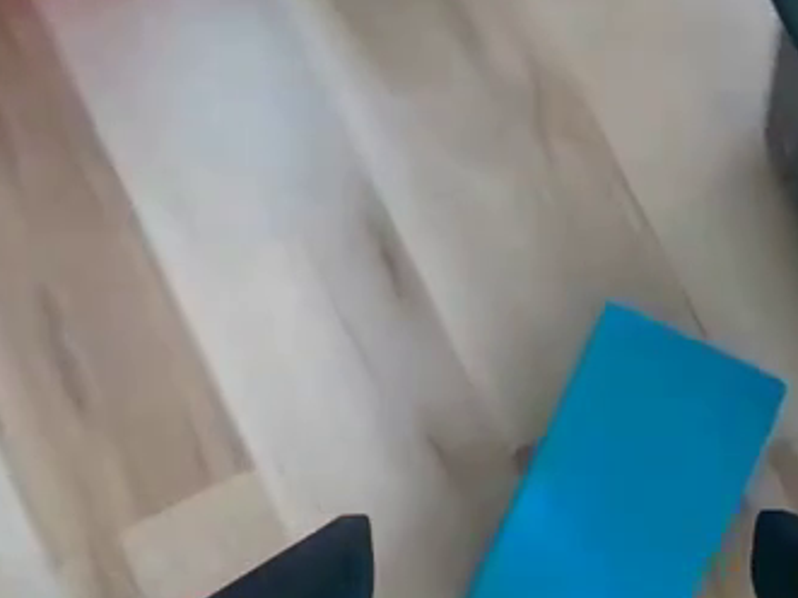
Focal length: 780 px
The distance separating the teal block from the fingertips is 2.6 centimeters.
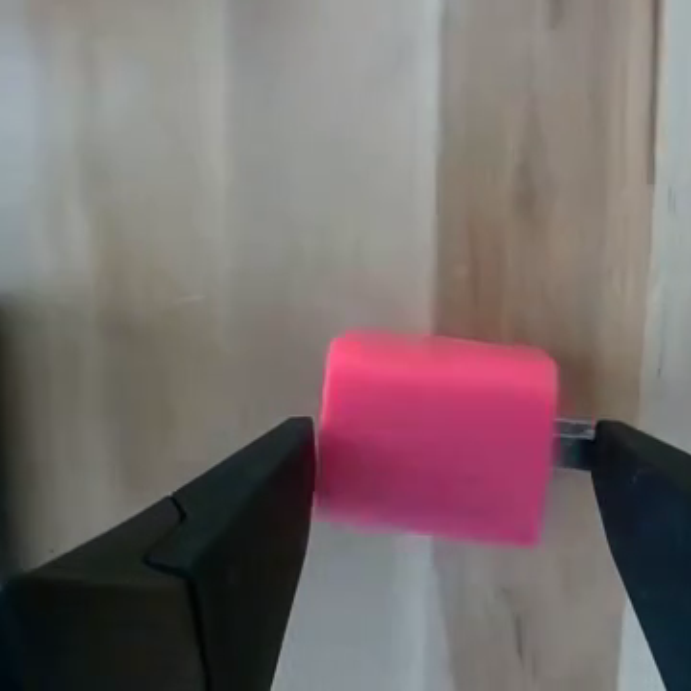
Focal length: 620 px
The distance separating the pink block @ x=438, y=436 from the fingertips is 1.1 centimeters.
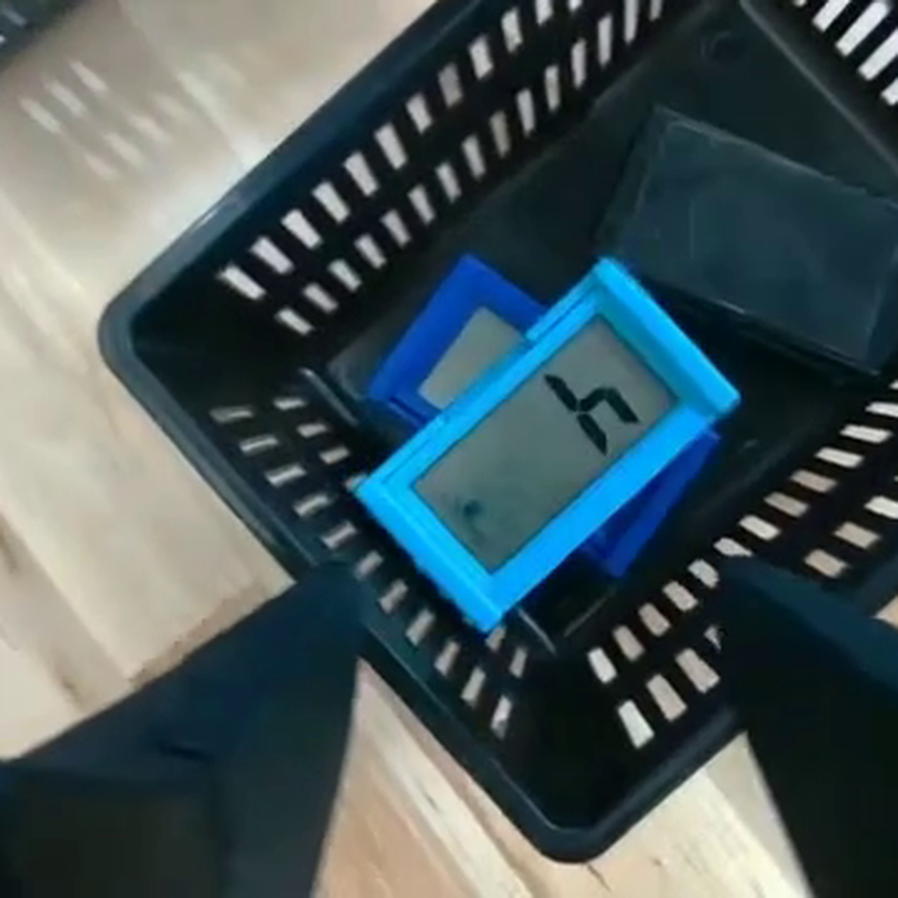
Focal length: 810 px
The distance separating the black block @ x=774, y=228 from the fingertips is 9.3 centimeters.
